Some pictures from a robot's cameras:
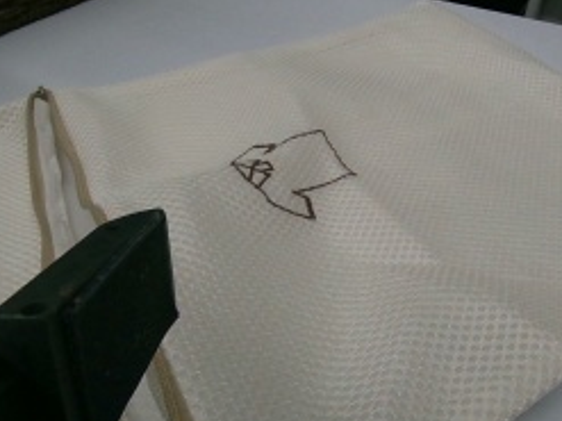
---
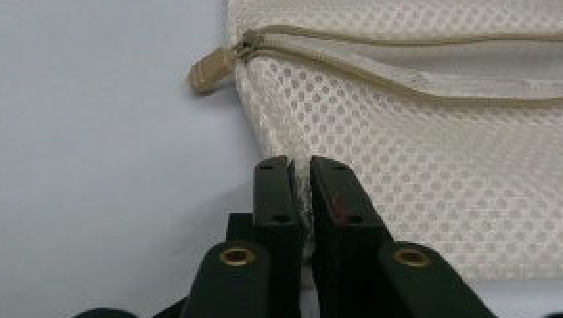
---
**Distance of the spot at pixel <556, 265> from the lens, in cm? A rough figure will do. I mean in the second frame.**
10

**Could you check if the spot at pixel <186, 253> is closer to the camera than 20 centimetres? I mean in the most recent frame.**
Yes

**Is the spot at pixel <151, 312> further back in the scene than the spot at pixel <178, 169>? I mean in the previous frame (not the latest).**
No

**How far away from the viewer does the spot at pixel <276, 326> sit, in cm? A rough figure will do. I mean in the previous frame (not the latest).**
18

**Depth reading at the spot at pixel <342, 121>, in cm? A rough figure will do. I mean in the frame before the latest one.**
28

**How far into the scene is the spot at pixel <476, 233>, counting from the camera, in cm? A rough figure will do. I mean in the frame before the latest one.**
21

